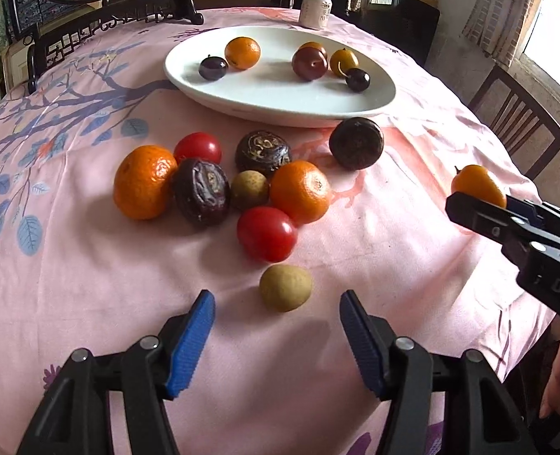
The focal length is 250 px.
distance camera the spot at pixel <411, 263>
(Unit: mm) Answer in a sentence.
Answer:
From the viewpoint of this photo, the spot at pixel <411, 263> is 153mm away.
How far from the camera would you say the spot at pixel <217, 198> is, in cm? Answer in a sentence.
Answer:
Looking through the camera, the spot at pixel <217, 198> is about 13.1cm away.
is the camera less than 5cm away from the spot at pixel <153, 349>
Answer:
No.
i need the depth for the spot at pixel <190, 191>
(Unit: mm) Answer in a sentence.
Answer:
The z-distance from the camera to the spot at pixel <190, 191> is 123mm.
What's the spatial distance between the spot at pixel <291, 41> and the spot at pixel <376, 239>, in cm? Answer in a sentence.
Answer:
In the real scene, the spot at pixel <291, 41> and the spot at pixel <376, 239> are separated by 31.3cm, point to point.
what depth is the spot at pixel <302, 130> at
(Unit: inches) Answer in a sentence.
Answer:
The spot at pixel <302, 130> appears at a camera distance of 8.0in.
